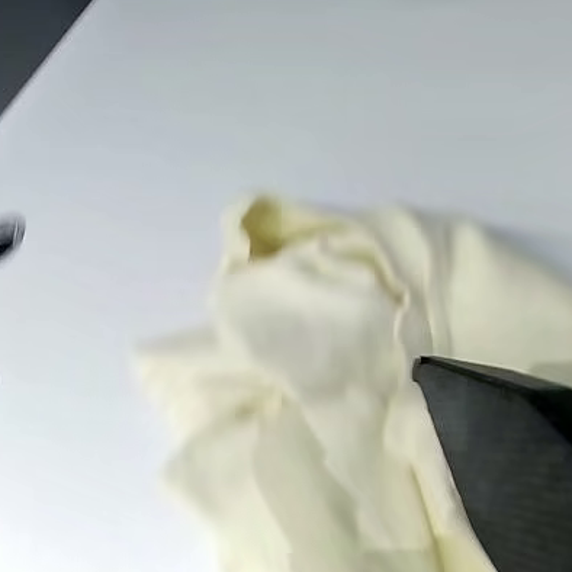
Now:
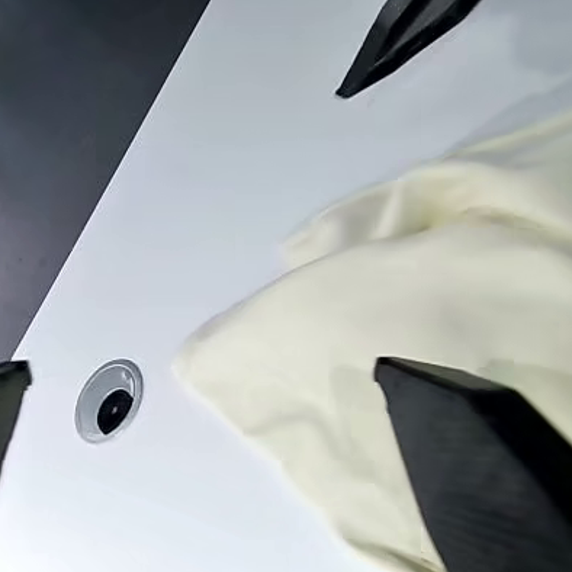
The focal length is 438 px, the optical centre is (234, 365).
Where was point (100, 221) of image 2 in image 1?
[20, 135]
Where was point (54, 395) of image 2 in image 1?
out of view
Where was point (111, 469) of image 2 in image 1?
[8, 306]
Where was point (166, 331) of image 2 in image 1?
[63, 214]
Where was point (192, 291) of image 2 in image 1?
[87, 186]
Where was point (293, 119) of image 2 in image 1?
[179, 70]
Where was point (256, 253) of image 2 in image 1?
[136, 160]
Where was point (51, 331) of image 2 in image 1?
out of view
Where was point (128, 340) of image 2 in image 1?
[33, 221]
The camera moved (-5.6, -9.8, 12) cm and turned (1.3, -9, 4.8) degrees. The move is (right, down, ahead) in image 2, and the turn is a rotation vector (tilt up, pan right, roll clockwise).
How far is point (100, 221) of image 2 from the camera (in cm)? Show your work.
In image 1: (20, 135)
Lens distortion: small
Corrected for the turn = (20, 135) rotated by (-1.3, 9, -4.8) degrees = (85, 176)
Disparity in y = 176 − 221 = -45 px
Pixels from centre = 176 − 365 = -189 px
Depth = (focal length × move down − pixels from centre × move ahead) ÷ disparity = (438 × (-9.8) − (-189) × 12) ÷ (-45) = (-4292.4 − (-2268)) ÷ (-45) = -2024.4 ÷ (-45) = 45.0 cm
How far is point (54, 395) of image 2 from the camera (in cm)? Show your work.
In image 1: out of view, so can't triangulate
Depth by eye ≈ 36.9 cm
